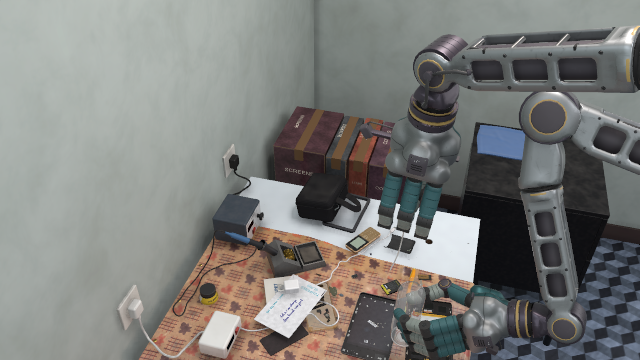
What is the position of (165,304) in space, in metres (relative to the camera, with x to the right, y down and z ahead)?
(-0.445, 0.358, 1.695)

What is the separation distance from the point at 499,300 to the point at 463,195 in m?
0.925

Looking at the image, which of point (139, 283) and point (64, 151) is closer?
point (64, 151)

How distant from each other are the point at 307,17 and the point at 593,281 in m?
1.768

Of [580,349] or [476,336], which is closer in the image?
[476,336]

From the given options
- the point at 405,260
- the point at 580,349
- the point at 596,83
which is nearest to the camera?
the point at 596,83

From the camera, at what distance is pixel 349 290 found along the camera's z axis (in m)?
1.685

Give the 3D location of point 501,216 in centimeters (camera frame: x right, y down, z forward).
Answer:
(64.6, 13.0, 209.6)

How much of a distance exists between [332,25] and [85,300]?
1.762m

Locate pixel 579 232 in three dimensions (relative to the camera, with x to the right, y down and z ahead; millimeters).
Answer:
(900, 182, 2043)

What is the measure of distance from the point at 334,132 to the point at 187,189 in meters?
0.809

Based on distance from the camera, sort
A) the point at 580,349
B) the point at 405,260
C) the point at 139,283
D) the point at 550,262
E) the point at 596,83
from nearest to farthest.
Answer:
the point at 596,83
the point at 550,262
the point at 139,283
the point at 405,260
the point at 580,349

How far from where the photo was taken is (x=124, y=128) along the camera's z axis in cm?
132.8

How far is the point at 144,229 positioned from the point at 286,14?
3.748 ft

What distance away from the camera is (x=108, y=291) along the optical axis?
1385 millimetres

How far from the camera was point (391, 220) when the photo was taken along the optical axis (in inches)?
44.56

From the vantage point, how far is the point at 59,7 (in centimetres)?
105.6

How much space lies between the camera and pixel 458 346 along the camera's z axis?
1.329 meters

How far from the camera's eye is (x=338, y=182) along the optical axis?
191.2 cm

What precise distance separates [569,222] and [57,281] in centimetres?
162.5

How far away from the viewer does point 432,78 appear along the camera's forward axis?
3.063 ft

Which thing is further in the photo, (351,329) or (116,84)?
(351,329)

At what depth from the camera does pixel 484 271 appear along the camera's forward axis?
2280 mm
